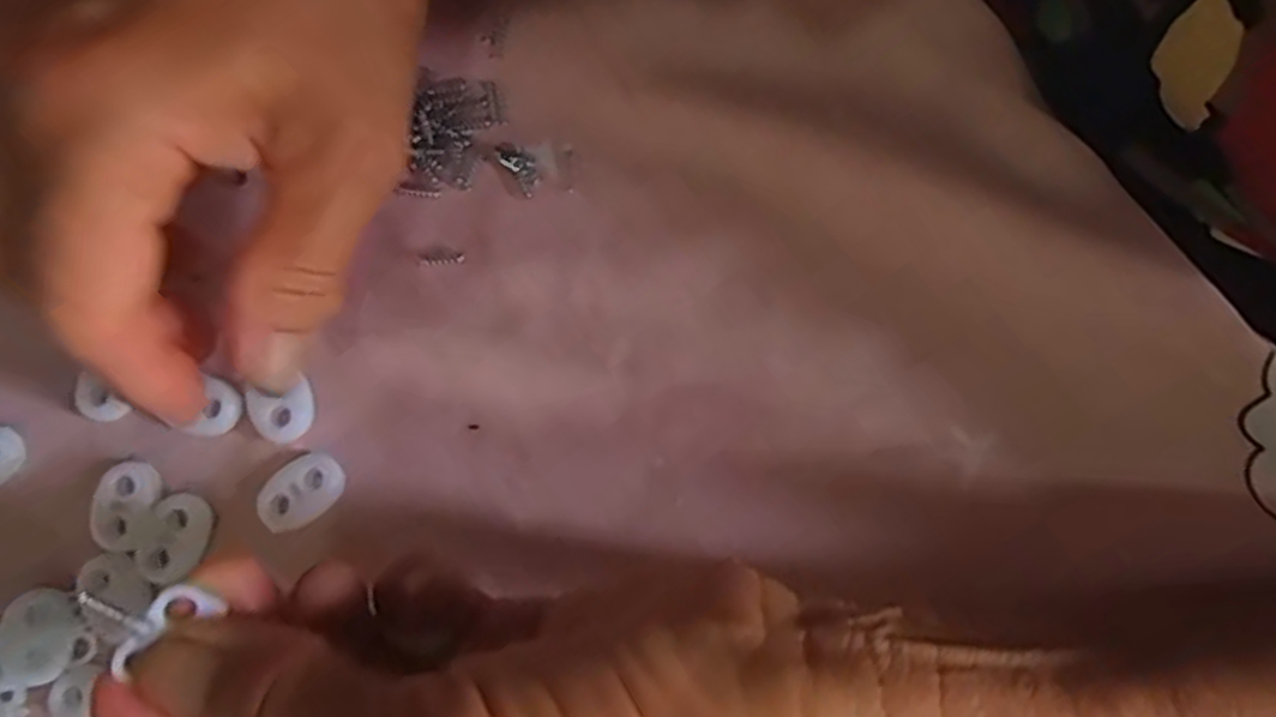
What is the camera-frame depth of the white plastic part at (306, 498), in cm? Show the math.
Edge pixels: (260, 521), (338, 463)
True size parallel to the image plane ≈ 2.5 cm
Apparent size = sqrt((338 - 260)^2 + (521 - 463)^2) = 97 px
Focal length ≈ 840 px
Depth = focal length * true size / apparent size = 840 * 2.5 / 97 = 21.6 cm
